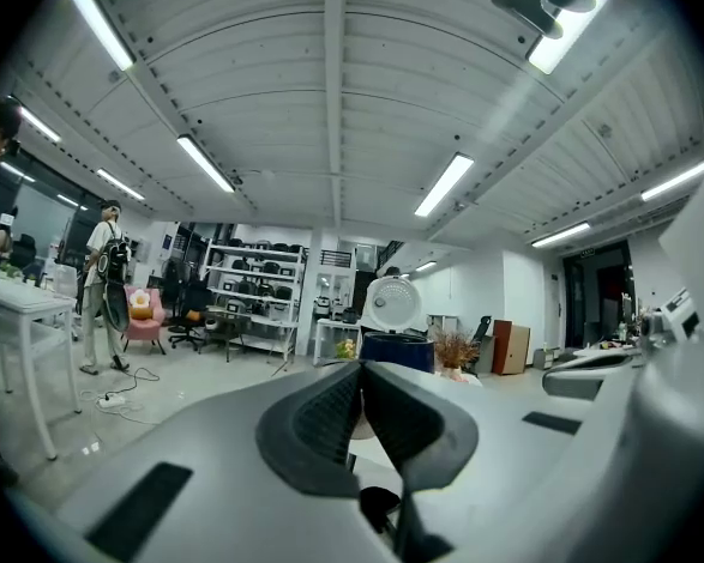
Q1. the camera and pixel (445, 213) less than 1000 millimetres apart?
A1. Nope

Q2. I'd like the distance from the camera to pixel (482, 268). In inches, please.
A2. 135 inches

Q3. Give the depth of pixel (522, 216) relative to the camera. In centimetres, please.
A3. 238 centimetres

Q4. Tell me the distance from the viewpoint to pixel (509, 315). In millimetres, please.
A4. 2731 millimetres

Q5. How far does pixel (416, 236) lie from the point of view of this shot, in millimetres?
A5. 3776 millimetres

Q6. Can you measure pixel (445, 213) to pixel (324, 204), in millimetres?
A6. 2249 millimetres

